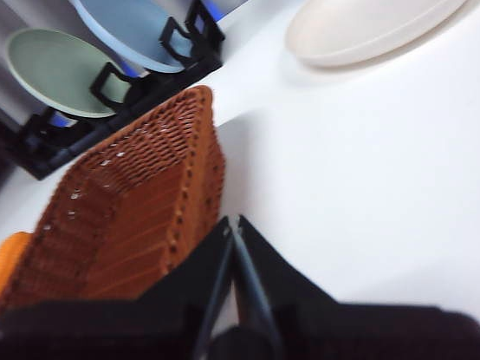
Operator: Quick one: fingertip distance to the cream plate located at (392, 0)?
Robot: Approximately 36.3 cm
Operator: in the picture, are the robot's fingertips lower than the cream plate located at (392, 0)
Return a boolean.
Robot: True
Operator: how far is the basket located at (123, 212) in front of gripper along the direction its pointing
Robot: Approximately 24.8 cm
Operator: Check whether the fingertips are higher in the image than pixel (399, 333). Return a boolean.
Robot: True
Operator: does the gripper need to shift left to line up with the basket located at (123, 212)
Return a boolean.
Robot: True
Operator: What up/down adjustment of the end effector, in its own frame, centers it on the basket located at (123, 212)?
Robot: 13.3 cm down
